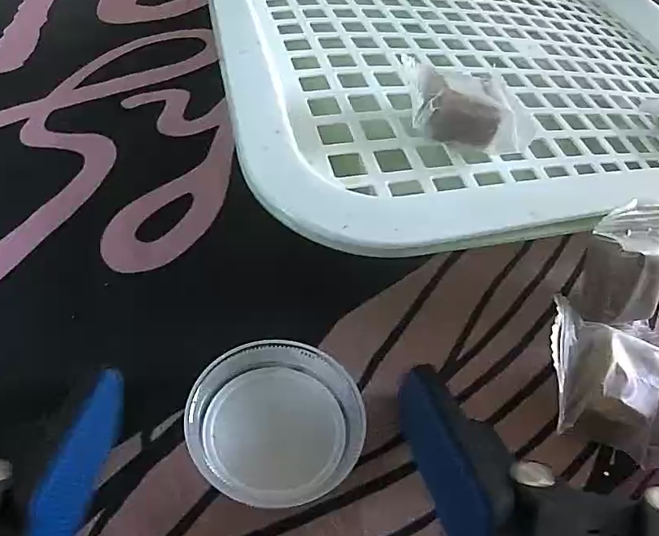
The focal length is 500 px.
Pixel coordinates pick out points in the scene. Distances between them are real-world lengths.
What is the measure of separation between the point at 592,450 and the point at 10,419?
0.524ft

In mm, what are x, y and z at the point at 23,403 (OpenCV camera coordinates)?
(-79, 37, 110)

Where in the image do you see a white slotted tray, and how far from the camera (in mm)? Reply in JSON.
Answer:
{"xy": [279, 202], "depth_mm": 115}

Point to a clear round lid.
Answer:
[275,433]

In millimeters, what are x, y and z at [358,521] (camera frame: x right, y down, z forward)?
(8, 59, 107)

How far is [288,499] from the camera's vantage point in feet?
0.353

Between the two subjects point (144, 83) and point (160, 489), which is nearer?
point (160, 489)

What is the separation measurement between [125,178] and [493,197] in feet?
0.390

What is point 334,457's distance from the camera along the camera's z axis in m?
0.115

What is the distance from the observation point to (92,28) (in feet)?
0.728

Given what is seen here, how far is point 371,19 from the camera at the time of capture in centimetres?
22.6

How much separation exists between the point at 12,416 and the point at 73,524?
0.051 metres

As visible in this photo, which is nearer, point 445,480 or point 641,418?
point 445,480

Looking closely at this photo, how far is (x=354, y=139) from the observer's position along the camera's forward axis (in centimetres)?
16.7

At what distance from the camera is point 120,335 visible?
0.126 metres

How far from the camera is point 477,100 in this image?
156 millimetres

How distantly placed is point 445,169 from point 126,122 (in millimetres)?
121

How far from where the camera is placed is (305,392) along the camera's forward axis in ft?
0.399

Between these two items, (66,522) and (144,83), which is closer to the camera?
(66,522)
